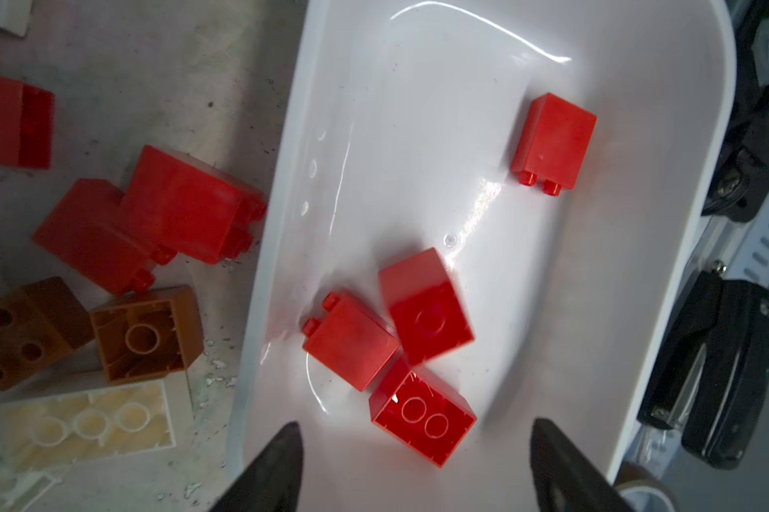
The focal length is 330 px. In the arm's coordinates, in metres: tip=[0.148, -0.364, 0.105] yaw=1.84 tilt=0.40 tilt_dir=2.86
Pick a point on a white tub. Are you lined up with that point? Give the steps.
White tub: at (713, 75)
Spot straight below the gripper: (387, 328)
Offset right in the picture ≈ 0.126 m
Offset up in the picture ≈ 0.105 m
Picture right, in the arm's axes = (cos(yaw), sin(yaw)) = (cos(1.84), sin(1.84)) = (-0.266, 0.964)
Picture up, in the arm's axes = (-sin(yaw), cos(yaw)) = (-0.964, -0.266)
Move = offset right · picture right + offset up · picture up = 0.126 · (-0.266, 0.964) + 0.105 · (-0.964, -0.266) = (-0.135, 0.094) m
Target = tip + move = (0.148, -0.364) + (-0.135, 0.094) = (0.013, -0.270) m
Distance to move = √((-0.135)² + 0.094²) = 0.165 m
Lined up (within 0.02 m)? 0.165 ≥ 0.02, so no
